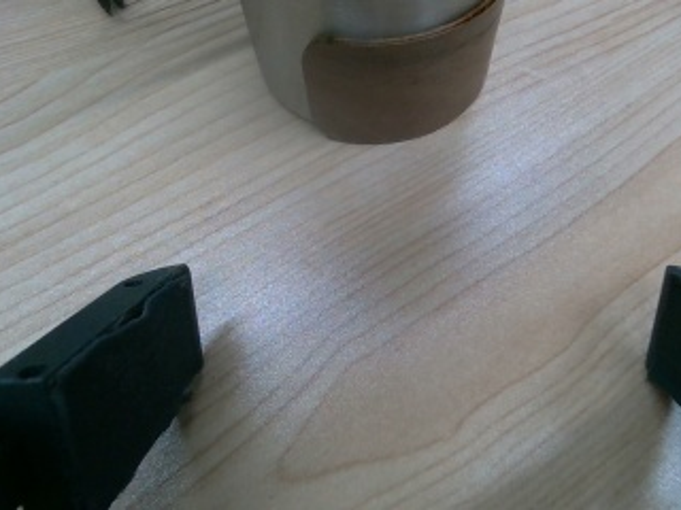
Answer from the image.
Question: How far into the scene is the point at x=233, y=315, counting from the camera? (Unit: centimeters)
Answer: That's 10.4 cm.

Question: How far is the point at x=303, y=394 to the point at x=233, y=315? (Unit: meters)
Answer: They're about 0.024 m apart.

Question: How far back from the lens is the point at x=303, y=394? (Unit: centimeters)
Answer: Depth: 9.5 cm.

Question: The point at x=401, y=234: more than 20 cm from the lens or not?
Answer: no

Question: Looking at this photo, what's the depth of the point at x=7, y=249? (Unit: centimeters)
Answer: 11.5 cm.

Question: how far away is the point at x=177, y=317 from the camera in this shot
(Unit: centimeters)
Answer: The depth is 8.1 cm.

